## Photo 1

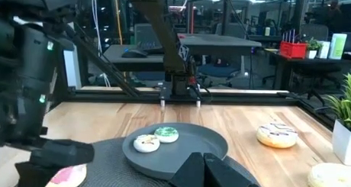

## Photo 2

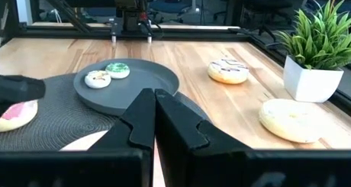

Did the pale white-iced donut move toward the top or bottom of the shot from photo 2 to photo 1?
bottom
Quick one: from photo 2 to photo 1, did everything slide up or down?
down
